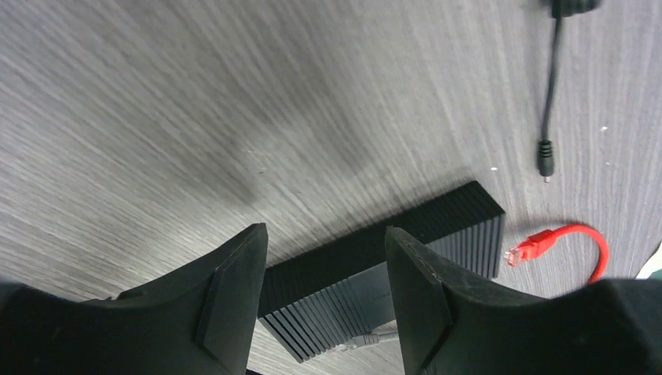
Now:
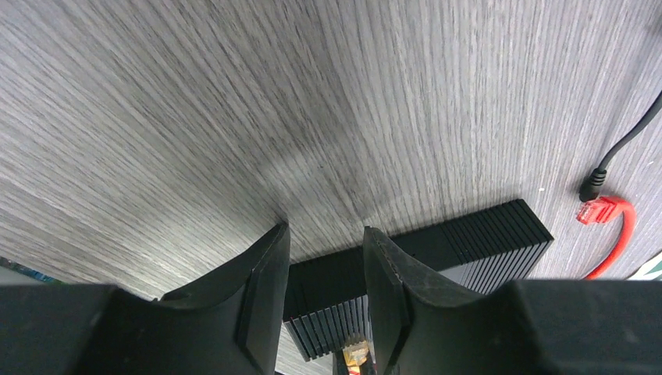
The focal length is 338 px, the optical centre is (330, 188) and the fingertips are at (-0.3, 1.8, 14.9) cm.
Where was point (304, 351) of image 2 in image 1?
[292, 351]
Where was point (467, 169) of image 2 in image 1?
[404, 157]
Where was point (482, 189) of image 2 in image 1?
[428, 175]
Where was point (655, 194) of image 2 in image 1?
[628, 159]
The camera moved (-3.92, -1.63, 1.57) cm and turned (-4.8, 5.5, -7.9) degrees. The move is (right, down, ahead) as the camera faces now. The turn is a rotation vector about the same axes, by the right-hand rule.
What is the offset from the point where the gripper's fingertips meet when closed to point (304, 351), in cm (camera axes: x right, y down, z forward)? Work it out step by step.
In image 1: (292, 351)
Lens distortion: small
Corrected for the turn = (292, 351) rotated by (4.8, -5.5, 7.9) degrees = (241, 311)
Disparity in x = 241 - 304 = -63 px
Pixels from centre = 241 - 330 = -89 px
Depth = (focal length × move right - pixels from centre × move ahead) / disparity = (338 × (-3.92) - (-89) × 1.57) / (-63) = (-1324.96 - (-139.73)) / (-63) = -1185.23 / (-63) = 18.8 cm
Right of the camera = (x - centre x) × depth / focal length = (304 - 330) × 18.8 / 338 = -1.4 cm
Down from the camera = (y - centre y) × depth / focal length = (351 - 188) × 18.8 / 338 = 9.1 cm
Offset = (right, down, depth) - fingertips = (-1.4, 9.1, 18.8) - (-0.3, 1.8, 14.9) = (-1.1, 7.3, 3.9) cm
Would the fingertips close on that exact spot? no
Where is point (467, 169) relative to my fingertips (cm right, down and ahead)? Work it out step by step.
In image 1: (404, 157)
Lens distortion: small
Corrected for the turn = (404, 157) rotated by (4.8, -5.5, 7.9) degrees = (377, 137)
Disparity in x = 377 - 467 = -90 px
Pixels from centre = 377 - 330 = 47 px
Depth = (focal length × move right - pixels from centre × move ahead) / disparity = (338 × (-3.92) - 47 × 1.57) / (-90) = (-1324.96 - 73.79) / (-90) = -1398.75 / (-90) = 15.5 cm
Right of the camera = (x - centre x) × depth / focal length = (467 - 330) × 15.5 / 338 = 6.3 cm
Down from the camera = (y - centre y) × depth / focal length = (169 - 188) × 15.5 / 338 = -0.9 cm
Offset = (right, down, depth) - fingertips = (6.3, -0.9, 15.5) - (-0.3, 1.8, 14.9) = (6.6, -2.7, 0.6) cm
Would the fingertips close on that exact spot? no
